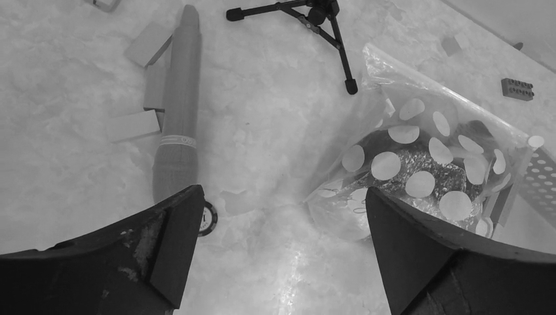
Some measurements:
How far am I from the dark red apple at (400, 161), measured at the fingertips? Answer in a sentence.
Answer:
The straight-line distance between the gripper tips and the dark red apple at (400, 161) is 6.6 in.
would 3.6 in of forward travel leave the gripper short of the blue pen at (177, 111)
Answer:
Yes
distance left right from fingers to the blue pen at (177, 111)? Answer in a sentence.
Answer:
Taken left-right from the claw, the blue pen at (177, 111) is located 4.3 in left.
